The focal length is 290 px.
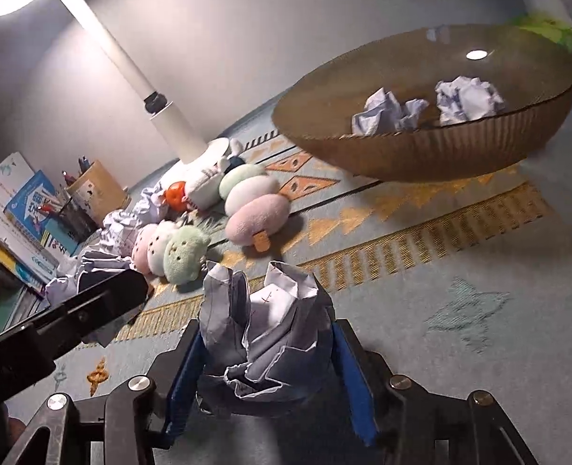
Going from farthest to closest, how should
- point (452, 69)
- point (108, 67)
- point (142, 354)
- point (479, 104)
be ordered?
1. point (108, 67)
2. point (452, 69)
3. point (142, 354)
4. point (479, 104)

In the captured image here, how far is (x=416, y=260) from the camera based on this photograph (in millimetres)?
159

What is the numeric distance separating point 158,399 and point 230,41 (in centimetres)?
48.7

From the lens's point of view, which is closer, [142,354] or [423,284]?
[423,284]

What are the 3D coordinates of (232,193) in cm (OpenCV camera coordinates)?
(-4.8, -3.6, 26.3)

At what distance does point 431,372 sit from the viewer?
0.11 m

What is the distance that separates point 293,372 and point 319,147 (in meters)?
0.13

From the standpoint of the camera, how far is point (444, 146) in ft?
0.39

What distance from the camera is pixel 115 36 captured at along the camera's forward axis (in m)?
0.36

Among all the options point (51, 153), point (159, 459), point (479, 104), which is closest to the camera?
point (159, 459)

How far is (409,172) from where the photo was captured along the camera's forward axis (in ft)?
0.49

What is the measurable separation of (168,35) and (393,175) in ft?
1.46

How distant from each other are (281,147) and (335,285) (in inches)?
9.18

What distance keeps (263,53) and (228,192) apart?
0.925 feet

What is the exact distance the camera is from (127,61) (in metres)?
0.34

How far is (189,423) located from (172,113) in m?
0.42

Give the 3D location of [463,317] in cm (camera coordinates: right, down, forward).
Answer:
(8.9, 4.0, 12.2)

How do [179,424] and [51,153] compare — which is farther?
[51,153]

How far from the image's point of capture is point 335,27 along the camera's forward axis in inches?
14.71

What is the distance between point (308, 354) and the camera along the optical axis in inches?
3.68

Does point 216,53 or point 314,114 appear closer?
point 314,114

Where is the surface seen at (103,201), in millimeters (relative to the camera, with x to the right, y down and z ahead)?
(-365, -68, 501)

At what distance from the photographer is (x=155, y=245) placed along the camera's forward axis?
25.7 cm
